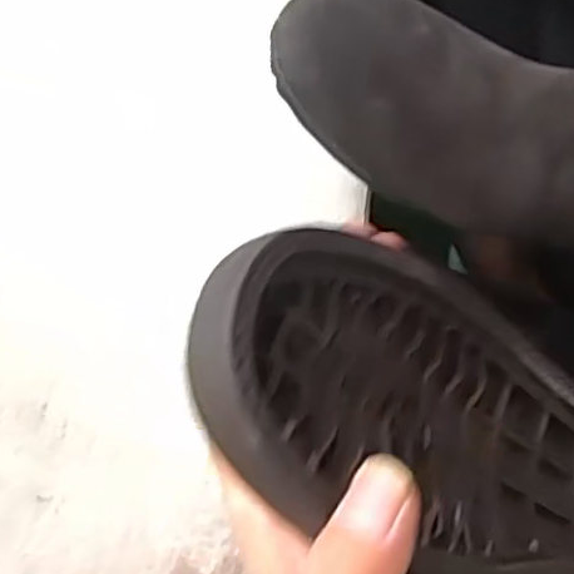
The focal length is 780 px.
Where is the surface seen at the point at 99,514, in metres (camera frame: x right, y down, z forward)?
(-0.068, 0.087, 0.312)

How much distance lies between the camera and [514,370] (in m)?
0.293

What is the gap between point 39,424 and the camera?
12.79 inches

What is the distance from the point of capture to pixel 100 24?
0.358 metres

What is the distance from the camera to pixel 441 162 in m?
0.273

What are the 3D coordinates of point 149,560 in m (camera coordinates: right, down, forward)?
(-0.049, 0.103, 0.305)

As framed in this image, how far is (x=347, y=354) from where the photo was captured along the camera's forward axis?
0.805 ft

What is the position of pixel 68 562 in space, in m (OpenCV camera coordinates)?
(-0.079, 0.103, 0.309)

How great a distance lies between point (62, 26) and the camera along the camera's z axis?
36.4cm

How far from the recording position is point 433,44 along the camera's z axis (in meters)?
0.282

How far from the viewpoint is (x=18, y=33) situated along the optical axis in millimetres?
371

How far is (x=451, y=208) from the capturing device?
0.289 m
